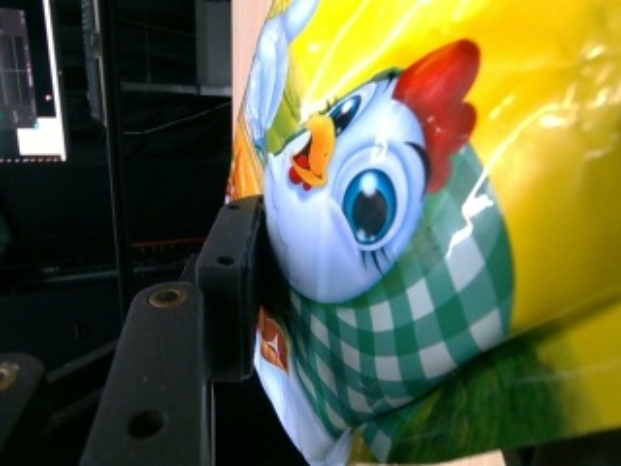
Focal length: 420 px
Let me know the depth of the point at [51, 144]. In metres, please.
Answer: approx. 1.692m
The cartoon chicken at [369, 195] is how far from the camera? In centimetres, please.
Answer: approx. 6.4cm
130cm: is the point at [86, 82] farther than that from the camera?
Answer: yes
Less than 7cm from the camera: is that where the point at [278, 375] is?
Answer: no
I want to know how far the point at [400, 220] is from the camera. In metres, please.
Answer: approx. 0.060m
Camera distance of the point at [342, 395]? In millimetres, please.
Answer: approx. 78mm
